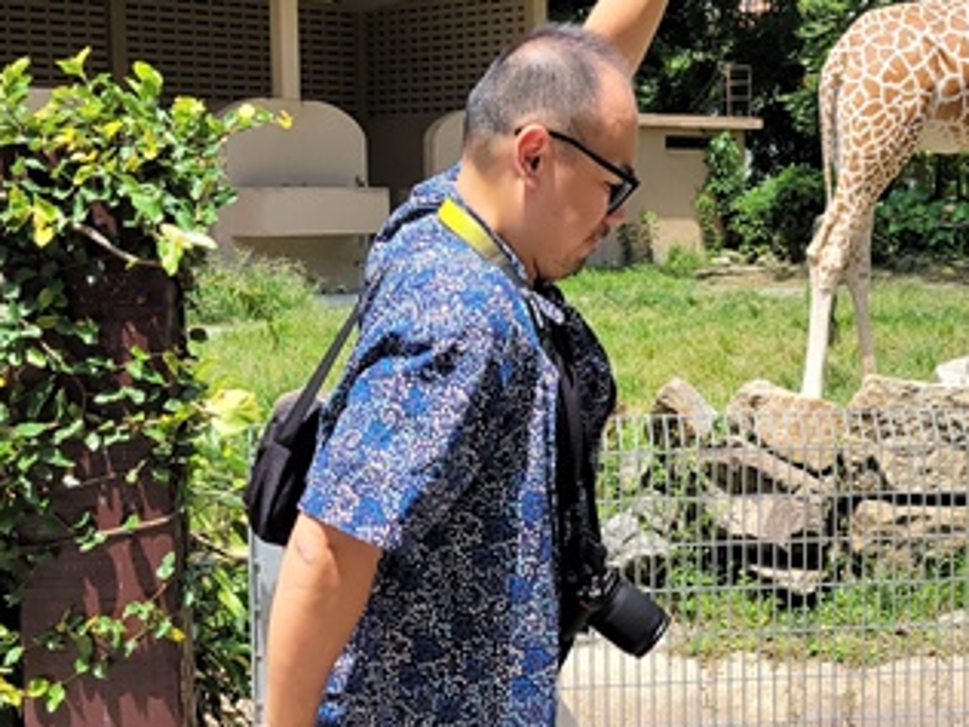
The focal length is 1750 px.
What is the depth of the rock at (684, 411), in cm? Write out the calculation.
Endpoints: (673, 377), (673, 447)
Real size: about 14.8 cm
Apparent size = 447 - 377 = 70 px
Depth = focal length * real size / apparent size = 1750 * 14.8 / 70 = 370.0 cm
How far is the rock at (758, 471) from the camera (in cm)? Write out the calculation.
Endpoints: (709, 476), (832, 481)
Real size: about 27.4 cm
Apparent size = sqrt((832 - 709)^2 + (481 - 476)^2) = 123 px
Depth = focal length * real size / apparent size = 1750 * 27.4 / 123 = 389.8 cm
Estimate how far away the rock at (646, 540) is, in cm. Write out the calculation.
Endpoints: (653, 492), (653, 589)
Real size: about 20.1 cm
Apparent size = 589 - 492 = 97 px
Depth = focal length * real size / apparent size = 1750 * 20.1 / 97 = 362.6 cm
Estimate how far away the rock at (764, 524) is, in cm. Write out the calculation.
Endpoints: (698, 504), (830, 510)
Real size: about 28.5 cm
Apparent size = sqrt((830 - 698)^2 + (510 - 504)^2) = 132 px
Depth = focal length * real size / apparent size = 1750 * 28.5 / 132 = 377.8 cm
